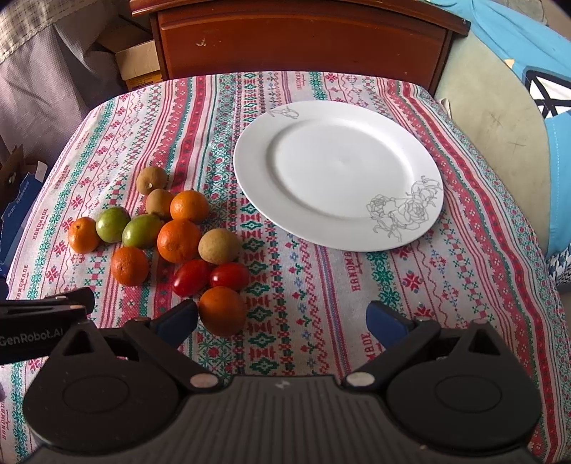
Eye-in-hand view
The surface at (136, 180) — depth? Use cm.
22.0 centimetres, roughly.
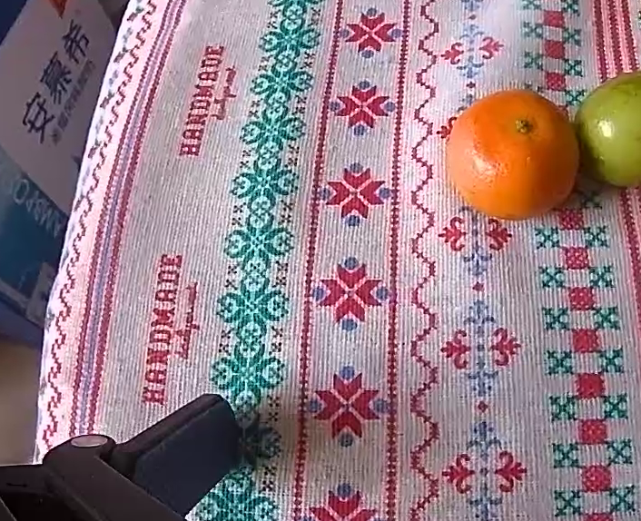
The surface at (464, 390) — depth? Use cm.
15.6 centimetres, roughly.
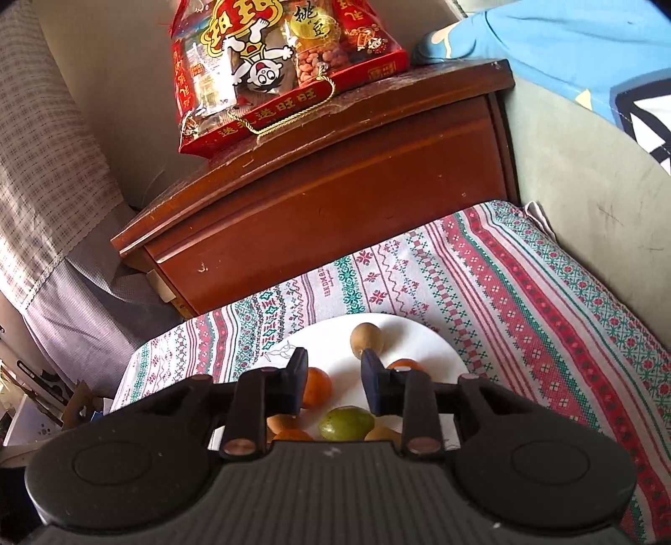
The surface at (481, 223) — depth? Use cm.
30.9 centimetres, roughly.
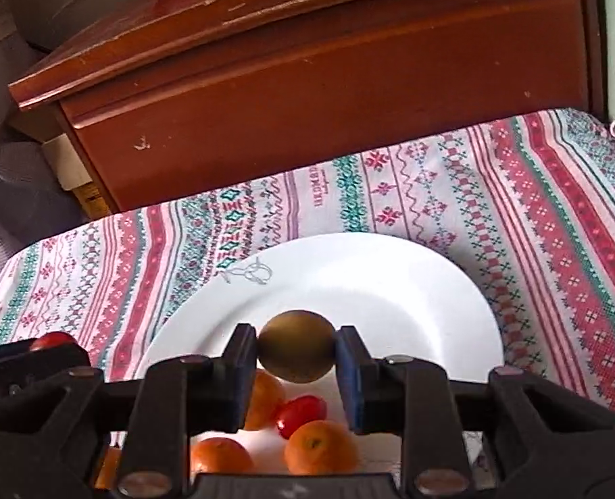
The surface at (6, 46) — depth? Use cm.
57.5 centimetres, roughly.
